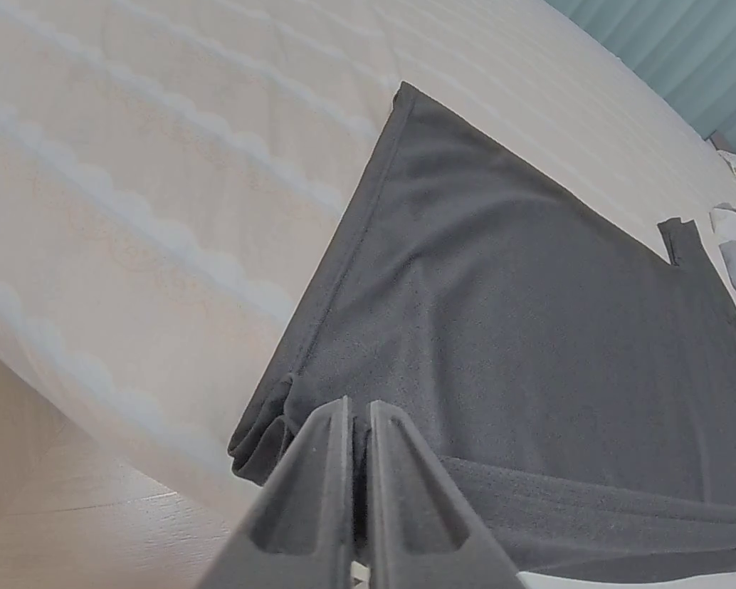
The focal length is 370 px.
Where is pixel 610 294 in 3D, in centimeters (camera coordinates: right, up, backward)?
(21.2, -0.7, -29.2)

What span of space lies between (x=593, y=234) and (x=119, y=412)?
385mm

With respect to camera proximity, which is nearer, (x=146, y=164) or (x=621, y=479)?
(x=146, y=164)

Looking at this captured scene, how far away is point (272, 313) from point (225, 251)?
0.040 metres

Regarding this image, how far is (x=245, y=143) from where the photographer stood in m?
0.208

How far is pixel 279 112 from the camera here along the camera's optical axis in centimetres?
22.9

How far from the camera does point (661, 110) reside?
83.0 cm

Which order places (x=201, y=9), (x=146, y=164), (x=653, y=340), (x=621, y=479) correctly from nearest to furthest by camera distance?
(x=146, y=164), (x=621, y=479), (x=201, y=9), (x=653, y=340)

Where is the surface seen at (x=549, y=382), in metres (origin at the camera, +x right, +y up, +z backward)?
(0.115, -0.059, -0.223)

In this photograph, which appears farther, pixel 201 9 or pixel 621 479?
pixel 201 9

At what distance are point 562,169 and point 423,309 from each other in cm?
27.9

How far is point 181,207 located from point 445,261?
0.515 ft

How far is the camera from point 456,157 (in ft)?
0.897

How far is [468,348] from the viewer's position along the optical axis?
0.209m

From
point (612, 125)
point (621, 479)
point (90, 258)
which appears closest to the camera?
point (90, 258)

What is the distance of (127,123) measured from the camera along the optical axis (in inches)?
6.99

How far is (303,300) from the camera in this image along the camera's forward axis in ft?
0.603

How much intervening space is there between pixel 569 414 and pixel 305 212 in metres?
0.207

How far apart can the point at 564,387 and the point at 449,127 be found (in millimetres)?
218

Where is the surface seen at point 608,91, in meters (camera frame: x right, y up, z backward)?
(0.521, 0.409, -0.621)

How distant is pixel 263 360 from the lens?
16.8 centimetres

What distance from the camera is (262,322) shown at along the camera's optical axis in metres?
0.174

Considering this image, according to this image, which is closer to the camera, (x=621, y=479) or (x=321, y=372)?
(x=321, y=372)
